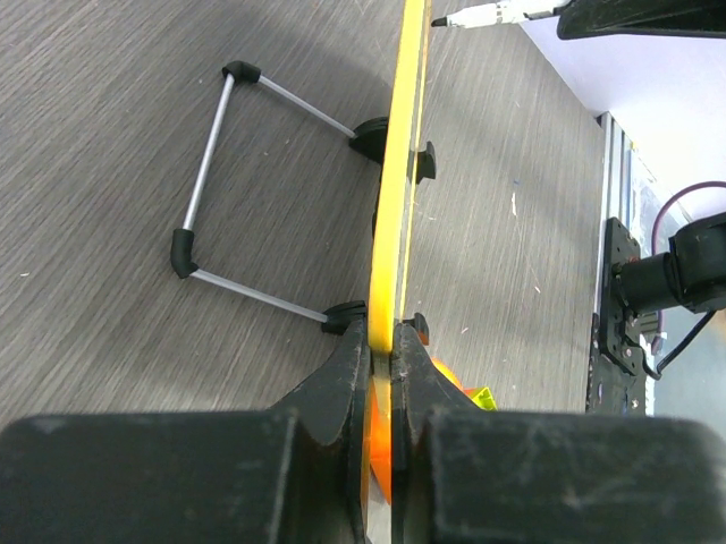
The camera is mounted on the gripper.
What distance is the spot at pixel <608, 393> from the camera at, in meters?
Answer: 0.496
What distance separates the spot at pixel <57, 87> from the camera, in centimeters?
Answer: 25.7
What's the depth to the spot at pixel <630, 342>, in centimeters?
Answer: 53.7
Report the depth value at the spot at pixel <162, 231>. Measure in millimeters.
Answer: 268
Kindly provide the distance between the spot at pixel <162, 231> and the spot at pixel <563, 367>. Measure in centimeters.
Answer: 37.6
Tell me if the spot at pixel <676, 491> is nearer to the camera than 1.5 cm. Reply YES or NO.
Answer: NO
